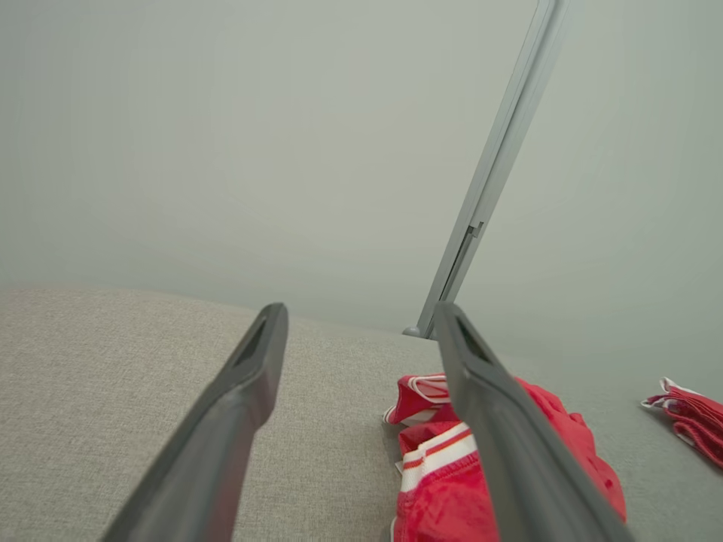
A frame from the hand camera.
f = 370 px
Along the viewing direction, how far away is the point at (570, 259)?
80.0 cm
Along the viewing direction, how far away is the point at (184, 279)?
72.0 cm
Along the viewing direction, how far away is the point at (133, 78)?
57.7 cm
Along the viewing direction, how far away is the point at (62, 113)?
58.4 cm
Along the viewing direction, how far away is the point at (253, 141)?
63.8 cm
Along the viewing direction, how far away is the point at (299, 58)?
59.4 cm
